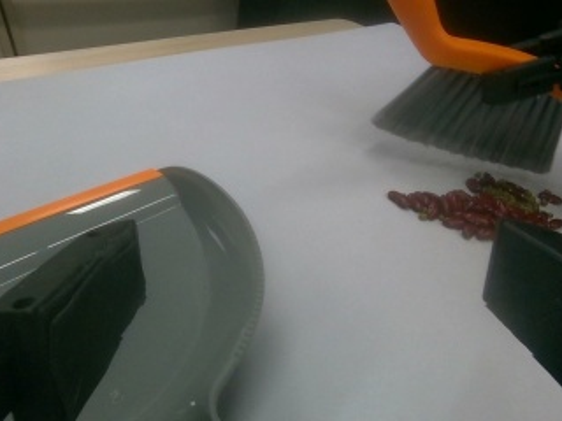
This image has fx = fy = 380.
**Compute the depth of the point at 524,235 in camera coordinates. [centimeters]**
7.7 cm

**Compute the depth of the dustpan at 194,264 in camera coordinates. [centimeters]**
19.3 cm

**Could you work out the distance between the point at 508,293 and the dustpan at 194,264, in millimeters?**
145 mm

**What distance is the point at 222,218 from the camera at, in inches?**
8.0 in

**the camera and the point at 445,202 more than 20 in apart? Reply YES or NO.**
NO

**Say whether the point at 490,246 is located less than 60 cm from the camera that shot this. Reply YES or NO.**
YES

